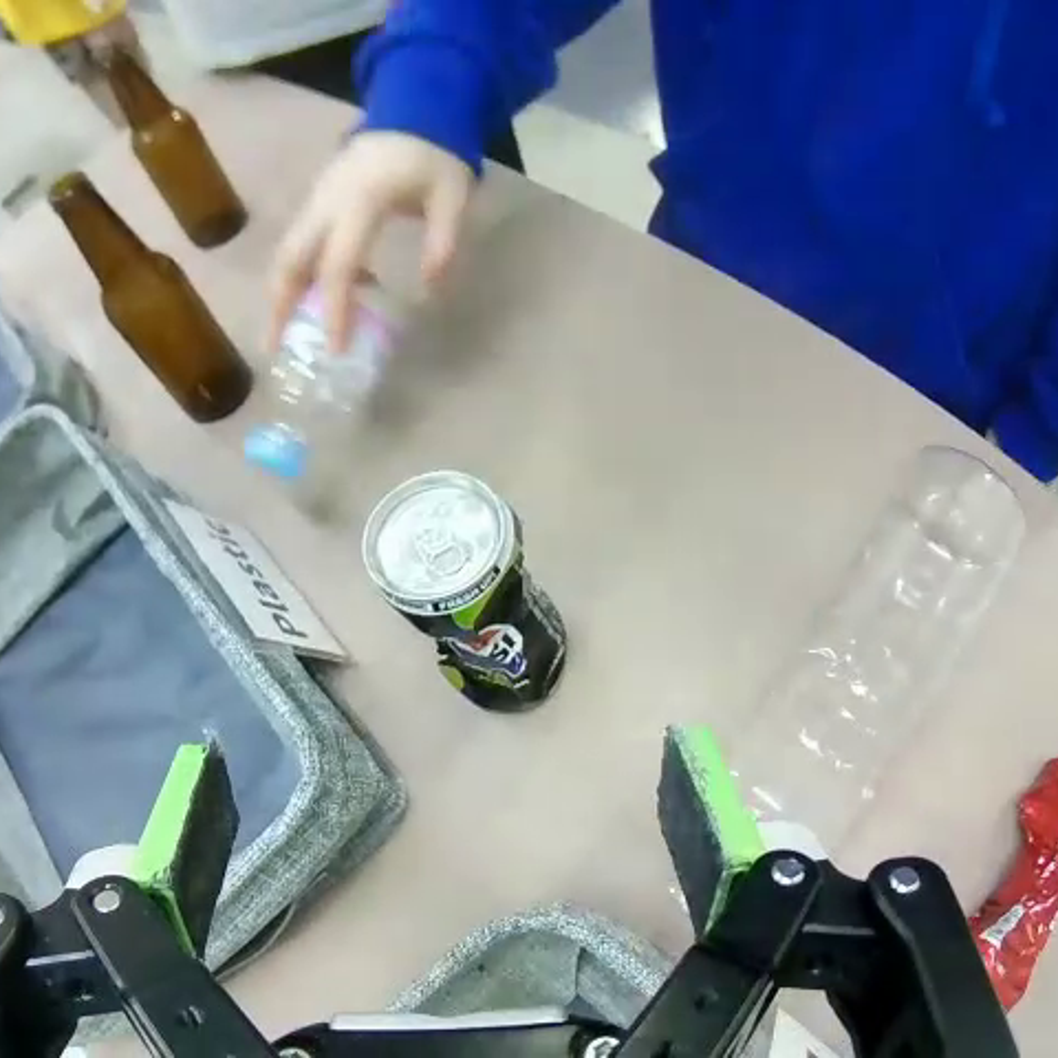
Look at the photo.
Please check if the black can located at <444, 541>'s width goes beyond 2.3 centimetres. yes
What's the camera's distance to the black can located at <444, 541>? No need to be exact. 29 centimetres
